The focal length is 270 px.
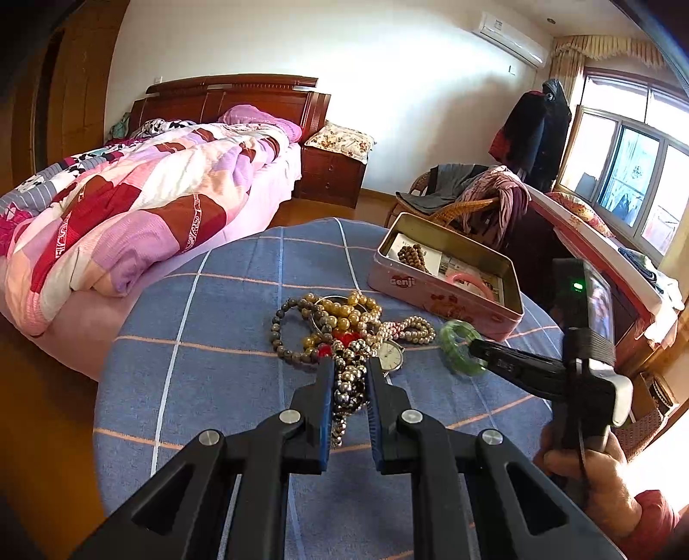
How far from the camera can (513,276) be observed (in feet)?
1.114

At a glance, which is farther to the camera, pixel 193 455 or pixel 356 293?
pixel 356 293

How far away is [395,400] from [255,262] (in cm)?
25.4

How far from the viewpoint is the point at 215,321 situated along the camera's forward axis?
22.0cm

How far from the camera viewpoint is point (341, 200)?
6.943 ft

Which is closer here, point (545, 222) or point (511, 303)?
point (511, 303)

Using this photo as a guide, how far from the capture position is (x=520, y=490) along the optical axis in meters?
0.043

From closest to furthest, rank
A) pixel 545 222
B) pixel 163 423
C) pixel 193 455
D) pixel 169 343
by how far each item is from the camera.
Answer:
pixel 193 455
pixel 163 423
pixel 169 343
pixel 545 222

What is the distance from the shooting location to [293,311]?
0.853ft

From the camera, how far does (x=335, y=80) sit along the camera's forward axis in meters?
1.738

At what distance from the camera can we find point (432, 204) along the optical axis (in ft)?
4.275

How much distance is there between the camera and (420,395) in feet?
0.705

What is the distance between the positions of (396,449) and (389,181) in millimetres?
2626

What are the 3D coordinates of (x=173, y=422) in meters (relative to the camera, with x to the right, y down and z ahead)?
(-0.121, 0.087, 0.139)

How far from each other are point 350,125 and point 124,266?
2.276 metres

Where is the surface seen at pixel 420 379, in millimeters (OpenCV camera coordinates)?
(67, 75, 229)

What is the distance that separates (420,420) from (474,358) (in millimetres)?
195
